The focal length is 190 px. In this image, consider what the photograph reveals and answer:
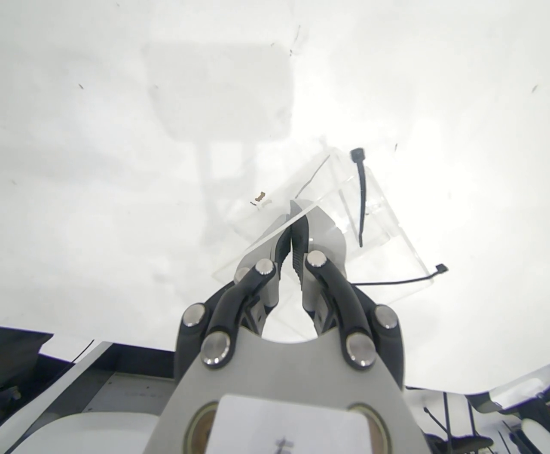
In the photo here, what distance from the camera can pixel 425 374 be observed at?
0.923 ft

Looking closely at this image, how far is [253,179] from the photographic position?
11.8 centimetres

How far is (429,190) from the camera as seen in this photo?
131 millimetres

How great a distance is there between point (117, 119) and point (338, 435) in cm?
14.9

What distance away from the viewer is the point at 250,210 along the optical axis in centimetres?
12.8

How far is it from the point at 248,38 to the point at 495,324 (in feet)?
1.203

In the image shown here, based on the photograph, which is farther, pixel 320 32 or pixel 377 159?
pixel 377 159

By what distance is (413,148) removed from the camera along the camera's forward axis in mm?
116

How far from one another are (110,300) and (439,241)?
276mm

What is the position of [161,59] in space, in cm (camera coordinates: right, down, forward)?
(-5.9, -7.0, 8.7)

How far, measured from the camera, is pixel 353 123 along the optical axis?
0.350 ft

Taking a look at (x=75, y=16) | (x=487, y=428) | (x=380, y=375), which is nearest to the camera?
(x=380, y=375)

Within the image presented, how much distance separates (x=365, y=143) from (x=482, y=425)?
4111 mm

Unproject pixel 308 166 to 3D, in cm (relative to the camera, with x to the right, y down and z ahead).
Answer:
(1.0, -2.8, 11.7)

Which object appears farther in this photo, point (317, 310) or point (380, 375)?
point (317, 310)

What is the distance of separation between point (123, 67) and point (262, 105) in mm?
64

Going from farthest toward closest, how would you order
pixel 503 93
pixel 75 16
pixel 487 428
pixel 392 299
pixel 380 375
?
pixel 487 428 > pixel 392 299 > pixel 503 93 > pixel 75 16 > pixel 380 375

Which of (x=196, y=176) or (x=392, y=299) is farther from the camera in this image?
(x=392, y=299)

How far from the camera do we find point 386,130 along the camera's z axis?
0.359ft

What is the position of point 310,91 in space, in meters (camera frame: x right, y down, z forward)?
(0.010, -0.062, 0.098)

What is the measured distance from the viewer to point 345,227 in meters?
0.140

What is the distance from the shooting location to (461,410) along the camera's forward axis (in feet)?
7.131

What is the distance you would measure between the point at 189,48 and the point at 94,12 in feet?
0.125
